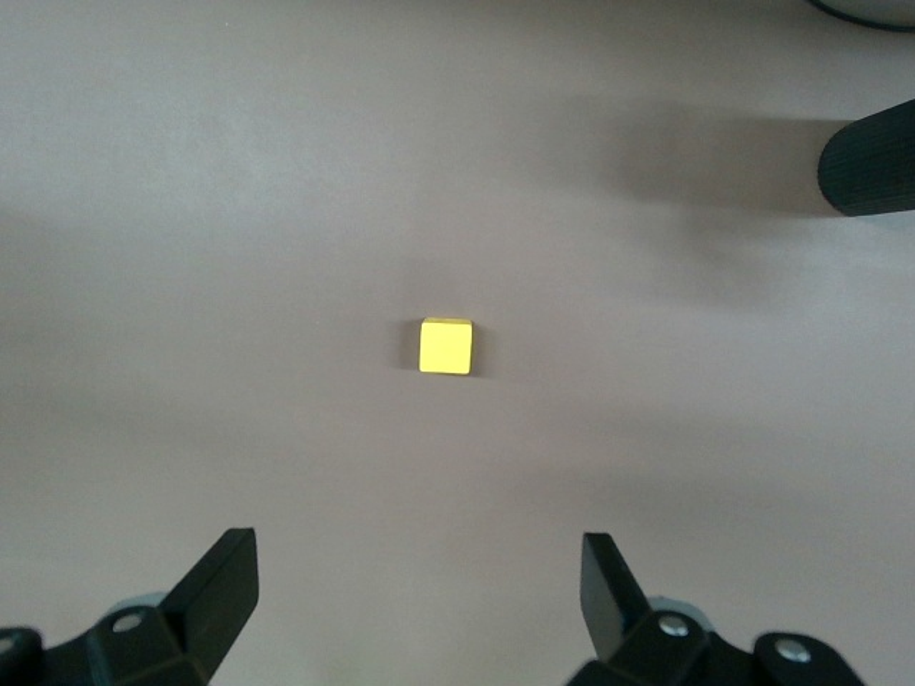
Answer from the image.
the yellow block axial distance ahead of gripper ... 387 millimeters.
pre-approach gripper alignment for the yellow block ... Right: 0 millimeters, then up: 21 millimeters.
